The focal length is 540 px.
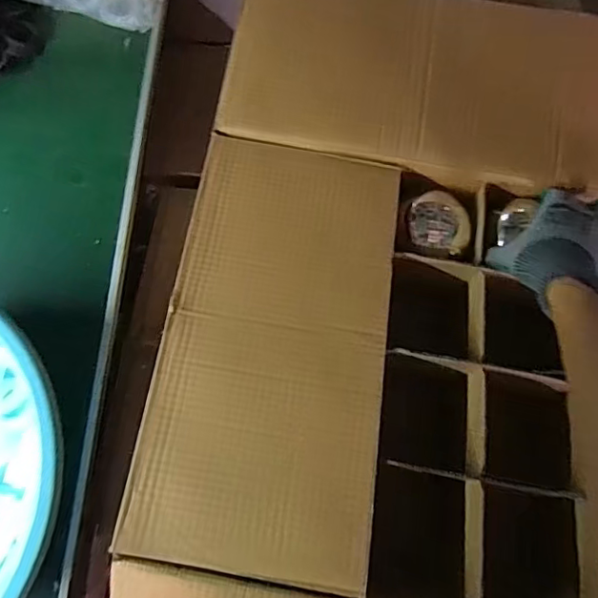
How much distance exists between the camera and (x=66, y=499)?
597 mm

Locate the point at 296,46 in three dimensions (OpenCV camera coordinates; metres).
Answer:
(-0.004, -0.316, 0.636)

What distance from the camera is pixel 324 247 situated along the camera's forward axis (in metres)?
0.592

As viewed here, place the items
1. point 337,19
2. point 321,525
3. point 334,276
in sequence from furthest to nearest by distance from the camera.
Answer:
point 337,19 > point 334,276 > point 321,525

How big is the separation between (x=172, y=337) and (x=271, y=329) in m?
0.100

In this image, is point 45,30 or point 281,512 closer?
point 281,512

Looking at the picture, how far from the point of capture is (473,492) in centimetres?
55.2

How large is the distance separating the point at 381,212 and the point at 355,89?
162mm

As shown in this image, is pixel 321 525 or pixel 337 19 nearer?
pixel 321 525

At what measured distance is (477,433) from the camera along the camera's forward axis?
1.880 feet

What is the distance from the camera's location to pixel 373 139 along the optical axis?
62.0cm

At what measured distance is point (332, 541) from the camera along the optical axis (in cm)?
50.7

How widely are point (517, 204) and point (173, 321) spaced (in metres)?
0.434

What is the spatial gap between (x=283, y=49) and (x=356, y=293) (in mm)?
317

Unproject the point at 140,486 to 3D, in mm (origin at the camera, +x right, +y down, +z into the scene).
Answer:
(-144, 165, 504)

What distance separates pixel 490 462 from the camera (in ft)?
1.759

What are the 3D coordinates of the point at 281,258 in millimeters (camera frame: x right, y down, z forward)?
(-20, -47, 587)

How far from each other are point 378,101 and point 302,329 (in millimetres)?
289

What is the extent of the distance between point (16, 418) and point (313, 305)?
33.6cm

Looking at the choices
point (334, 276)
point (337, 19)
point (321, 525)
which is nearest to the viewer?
point (321, 525)

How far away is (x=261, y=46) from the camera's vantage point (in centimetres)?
63.0

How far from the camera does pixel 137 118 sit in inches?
27.10

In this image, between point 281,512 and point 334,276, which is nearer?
point 281,512
